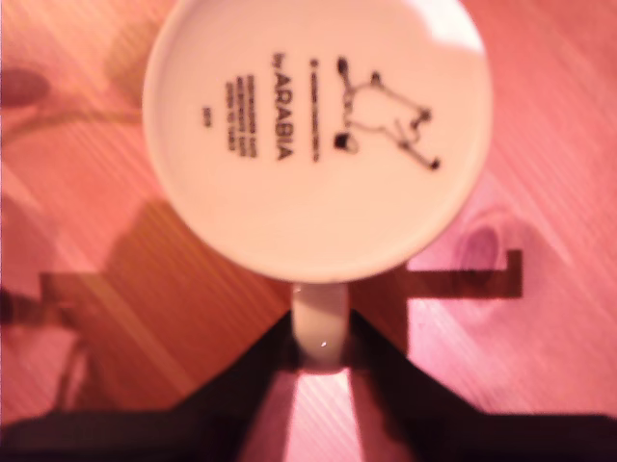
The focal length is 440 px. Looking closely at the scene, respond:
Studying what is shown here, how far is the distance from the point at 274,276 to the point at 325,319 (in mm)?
30

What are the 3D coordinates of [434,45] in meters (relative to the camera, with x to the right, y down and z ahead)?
(0.023, -0.035, 0.083)

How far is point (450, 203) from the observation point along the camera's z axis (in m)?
0.086

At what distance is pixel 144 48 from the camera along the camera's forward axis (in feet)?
0.543

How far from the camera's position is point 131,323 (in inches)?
6.68

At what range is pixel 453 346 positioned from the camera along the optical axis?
17.0 centimetres

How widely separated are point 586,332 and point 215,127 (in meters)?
0.161

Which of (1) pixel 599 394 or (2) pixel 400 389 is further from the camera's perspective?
(1) pixel 599 394

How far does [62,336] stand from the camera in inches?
6.69

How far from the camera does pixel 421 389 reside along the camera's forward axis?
0.282 feet

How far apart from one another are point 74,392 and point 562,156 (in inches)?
8.19

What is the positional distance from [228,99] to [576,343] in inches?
6.30

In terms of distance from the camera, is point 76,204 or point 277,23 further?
point 76,204

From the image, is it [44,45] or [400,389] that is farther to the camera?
[44,45]

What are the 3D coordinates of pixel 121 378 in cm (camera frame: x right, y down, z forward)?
(-7.4, 5.7, 17.0)

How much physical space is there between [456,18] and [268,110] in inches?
1.55

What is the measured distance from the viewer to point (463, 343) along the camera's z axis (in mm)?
170

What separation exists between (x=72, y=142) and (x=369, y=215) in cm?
13.4

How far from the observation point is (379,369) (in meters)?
0.094

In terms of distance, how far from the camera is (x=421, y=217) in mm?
86

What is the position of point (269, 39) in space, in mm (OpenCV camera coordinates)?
(-9, -37, 86)
